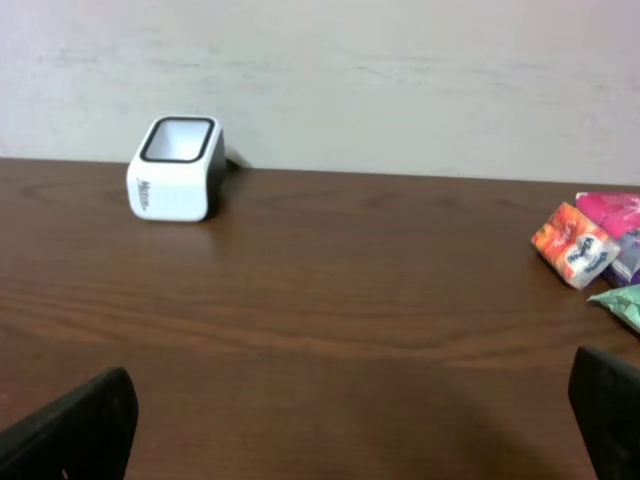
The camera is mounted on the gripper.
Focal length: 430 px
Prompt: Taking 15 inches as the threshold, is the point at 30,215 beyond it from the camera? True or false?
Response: true

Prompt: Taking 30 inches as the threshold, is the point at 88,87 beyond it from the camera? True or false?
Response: false

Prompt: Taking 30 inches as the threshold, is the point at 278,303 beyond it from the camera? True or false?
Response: false

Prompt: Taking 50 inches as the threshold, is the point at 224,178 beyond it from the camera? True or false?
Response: false

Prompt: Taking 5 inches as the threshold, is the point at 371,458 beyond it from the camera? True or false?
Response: true

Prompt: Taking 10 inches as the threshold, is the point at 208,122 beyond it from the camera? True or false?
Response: true

